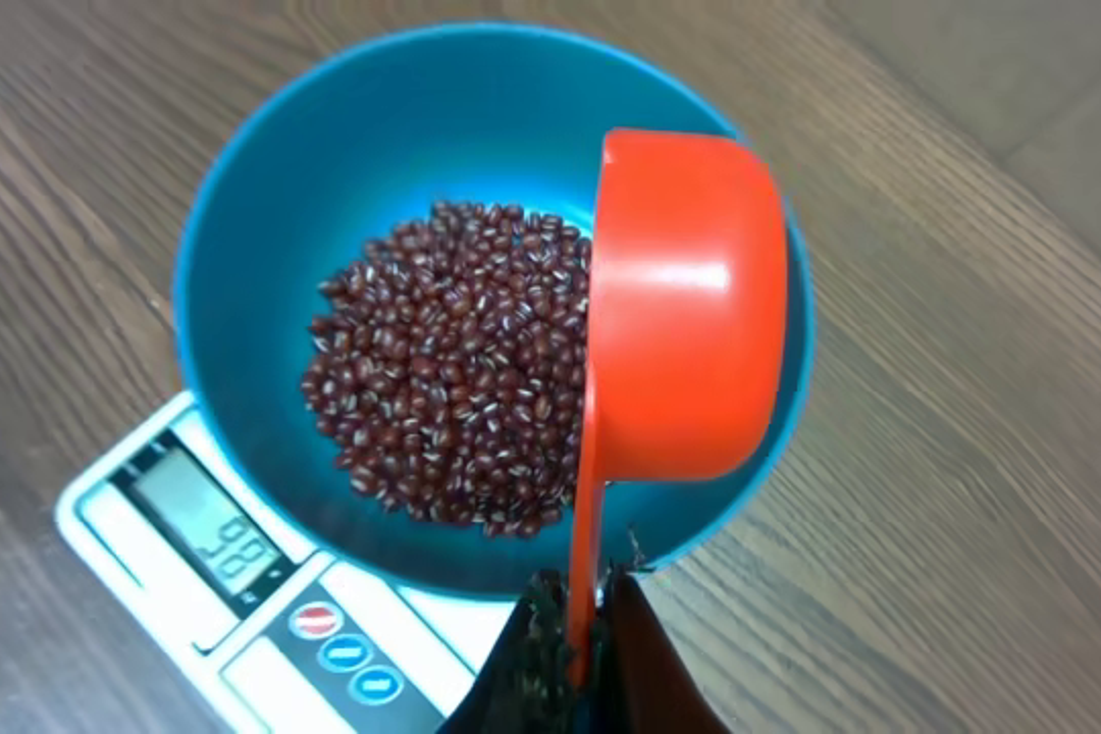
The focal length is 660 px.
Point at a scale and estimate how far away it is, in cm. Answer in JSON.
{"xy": [312, 649], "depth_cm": 21.2}
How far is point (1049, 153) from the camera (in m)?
0.351
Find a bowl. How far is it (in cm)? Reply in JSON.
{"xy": [467, 111], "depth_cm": 22.0}
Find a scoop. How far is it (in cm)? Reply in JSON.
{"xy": [690, 233], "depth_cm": 9.5}
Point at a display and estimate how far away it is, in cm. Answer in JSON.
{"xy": [204, 518], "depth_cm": 21.9}
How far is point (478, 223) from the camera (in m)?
0.243
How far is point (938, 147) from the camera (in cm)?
36.0
